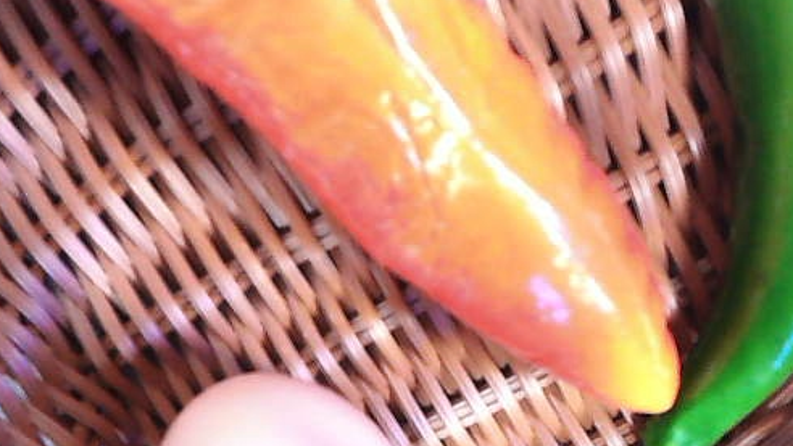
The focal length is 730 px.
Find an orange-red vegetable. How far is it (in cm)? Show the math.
Location: (347, 44)
Opposite edges: (322, 202), (492, 22)
Span in the image = √((492 - 322)² + (202 - 22)²) = 248 px
Actual span ≈ 3.1 cm
Depth = focal length · actual span / span in the image = 730 · 3.1 / 248 = 9.1 cm
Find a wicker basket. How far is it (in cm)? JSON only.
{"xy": [36, 240], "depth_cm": 12.2}
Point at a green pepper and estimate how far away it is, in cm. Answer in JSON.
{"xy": [745, 355], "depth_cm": 11.3}
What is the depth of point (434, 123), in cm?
8.8
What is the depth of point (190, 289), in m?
0.126
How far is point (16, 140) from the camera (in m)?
0.116
